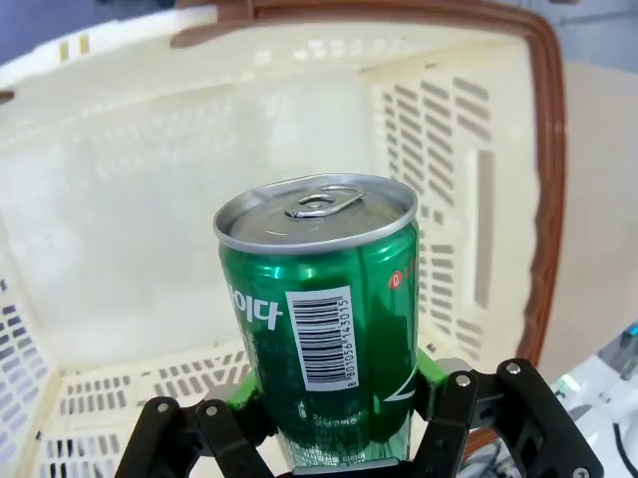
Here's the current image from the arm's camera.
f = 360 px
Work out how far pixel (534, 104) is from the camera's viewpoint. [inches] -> Approx. 5.3in
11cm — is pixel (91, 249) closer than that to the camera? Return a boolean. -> False
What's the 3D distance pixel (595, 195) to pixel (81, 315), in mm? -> Approx. 706mm
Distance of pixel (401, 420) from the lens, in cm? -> Approx. 11.0cm
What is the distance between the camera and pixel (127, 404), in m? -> Approx. 0.260m
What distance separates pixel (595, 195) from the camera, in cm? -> Approx. 45.5cm
